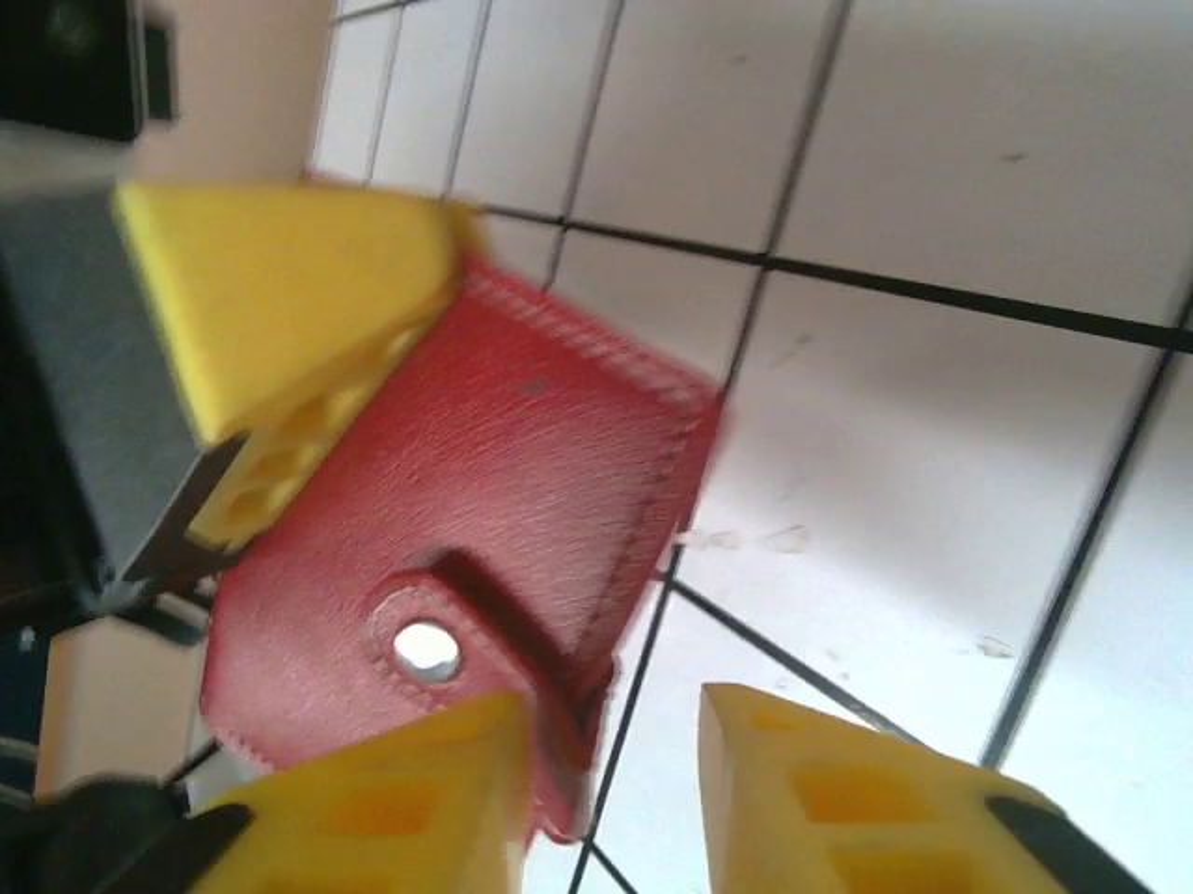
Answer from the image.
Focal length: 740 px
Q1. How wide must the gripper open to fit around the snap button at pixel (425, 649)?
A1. about 0.4 inches

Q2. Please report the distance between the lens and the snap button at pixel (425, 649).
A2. about 4.1 inches

